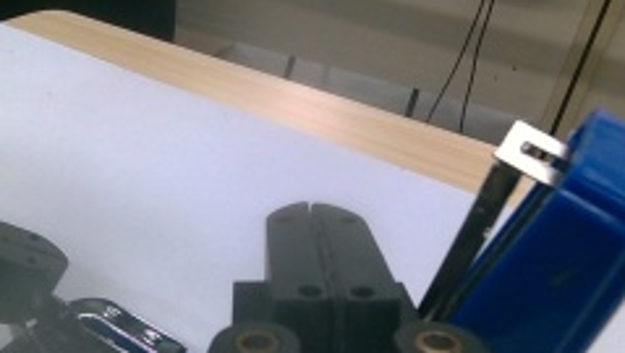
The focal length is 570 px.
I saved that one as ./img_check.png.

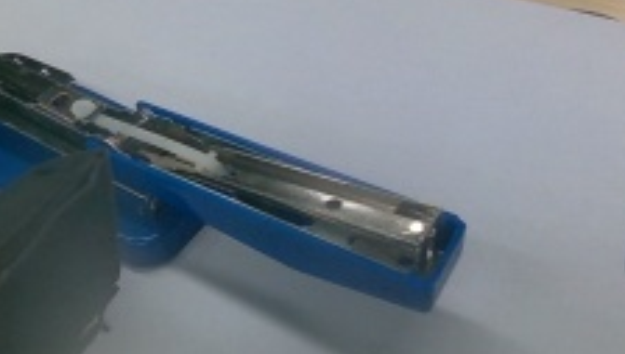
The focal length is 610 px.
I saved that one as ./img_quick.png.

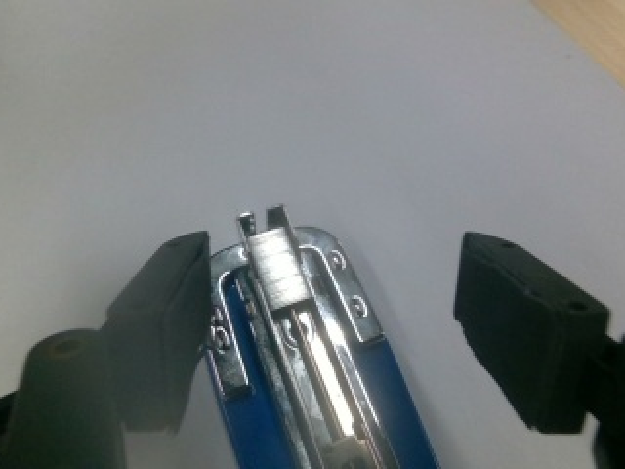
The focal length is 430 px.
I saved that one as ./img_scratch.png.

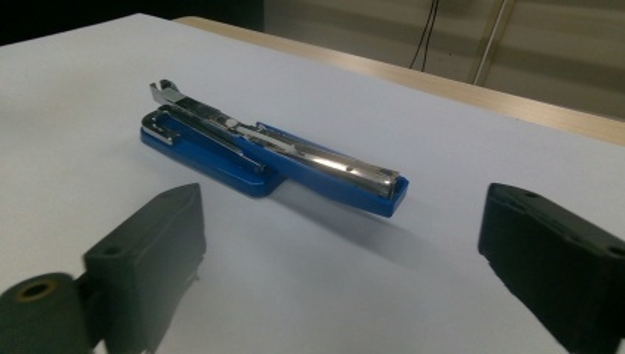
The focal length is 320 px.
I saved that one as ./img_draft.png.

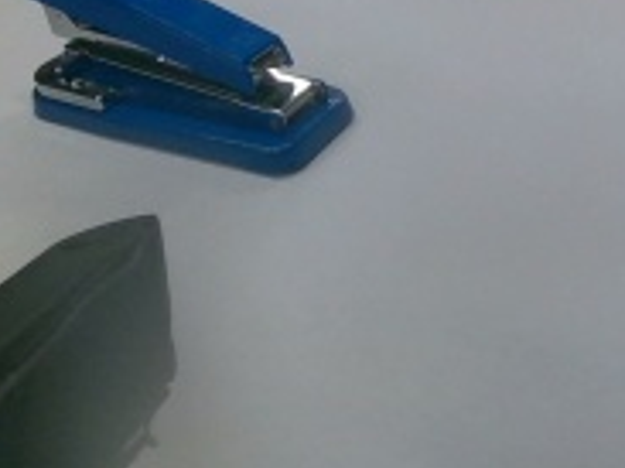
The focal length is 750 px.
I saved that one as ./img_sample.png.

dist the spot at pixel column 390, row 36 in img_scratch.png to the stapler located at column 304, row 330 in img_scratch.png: 17.8 cm
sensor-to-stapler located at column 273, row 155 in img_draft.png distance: 20.1 cm
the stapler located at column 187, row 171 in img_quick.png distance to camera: 17.4 cm
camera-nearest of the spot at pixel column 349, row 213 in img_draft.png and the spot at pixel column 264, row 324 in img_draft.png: The spot at pixel column 264, row 324 in img_draft.png
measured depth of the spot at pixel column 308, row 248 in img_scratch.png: 14.4 cm
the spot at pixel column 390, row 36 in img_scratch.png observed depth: 22.7 cm
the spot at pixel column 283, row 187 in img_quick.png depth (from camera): 16.3 cm
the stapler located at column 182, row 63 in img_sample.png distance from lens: 28.1 cm
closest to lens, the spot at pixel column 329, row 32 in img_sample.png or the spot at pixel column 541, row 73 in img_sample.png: The spot at pixel column 541, row 73 in img_sample.png
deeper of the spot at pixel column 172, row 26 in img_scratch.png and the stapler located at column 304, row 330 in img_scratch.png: The spot at pixel column 172, row 26 in img_scratch.png
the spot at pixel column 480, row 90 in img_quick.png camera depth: 24.7 cm
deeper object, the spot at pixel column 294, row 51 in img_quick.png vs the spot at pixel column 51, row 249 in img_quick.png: The spot at pixel column 294, row 51 in img_quick.png
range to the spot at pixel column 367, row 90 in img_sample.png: 30.8 cm
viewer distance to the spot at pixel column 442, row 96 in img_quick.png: 24.5 cm
